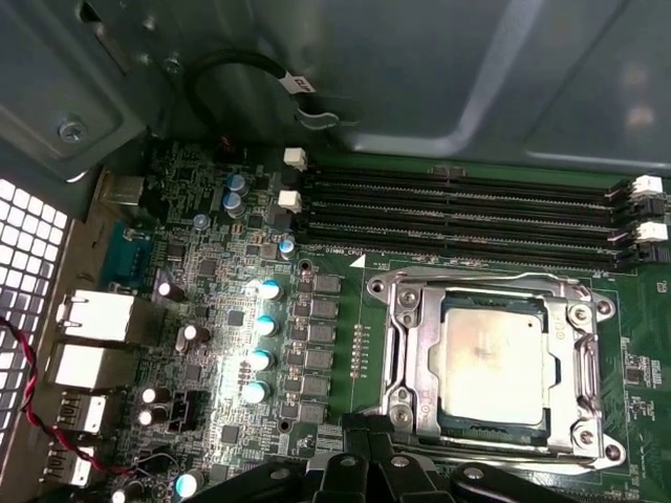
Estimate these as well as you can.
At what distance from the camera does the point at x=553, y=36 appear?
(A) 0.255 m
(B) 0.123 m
B
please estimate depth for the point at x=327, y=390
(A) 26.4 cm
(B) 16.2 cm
B
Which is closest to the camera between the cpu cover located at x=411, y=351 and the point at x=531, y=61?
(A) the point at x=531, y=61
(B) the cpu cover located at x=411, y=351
A
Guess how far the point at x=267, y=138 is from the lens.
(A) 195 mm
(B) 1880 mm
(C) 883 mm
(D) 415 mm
A
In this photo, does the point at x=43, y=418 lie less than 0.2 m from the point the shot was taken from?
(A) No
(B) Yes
B
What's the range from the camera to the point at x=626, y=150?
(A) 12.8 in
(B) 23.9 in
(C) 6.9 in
C
